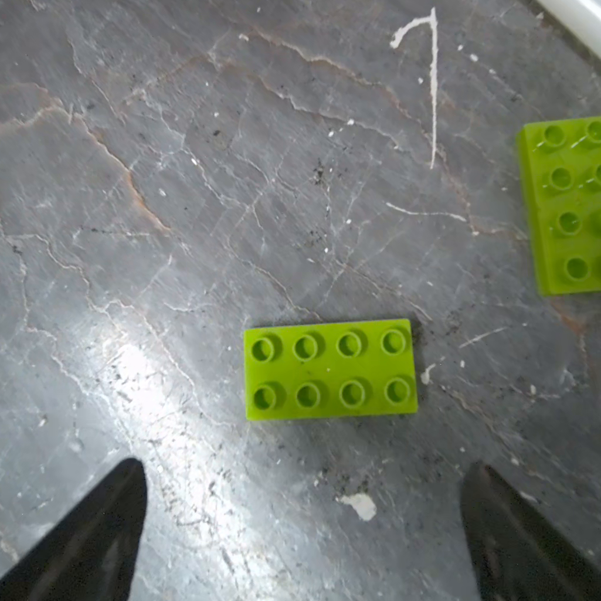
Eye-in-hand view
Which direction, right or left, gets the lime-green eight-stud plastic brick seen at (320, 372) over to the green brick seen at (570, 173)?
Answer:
right
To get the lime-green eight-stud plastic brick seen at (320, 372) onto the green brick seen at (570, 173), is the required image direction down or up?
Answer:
up
